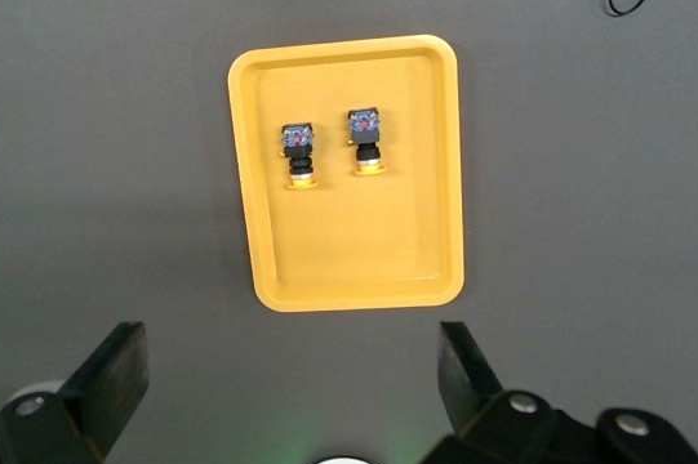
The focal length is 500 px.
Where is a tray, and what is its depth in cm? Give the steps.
Location: (373, 240)
Edges: (340, 42), (356, 309)
Size in pixels = sqrt((356 - 340)^2 + (309 - 42)^2) = 267 px
Physical size: about 33.5 cm
Depth = focal length * physical size / size in pixels = 500 * 33.5 / 267 = 62.7 cm
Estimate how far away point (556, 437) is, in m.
0.097
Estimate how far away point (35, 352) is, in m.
0.729
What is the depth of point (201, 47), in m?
0.611
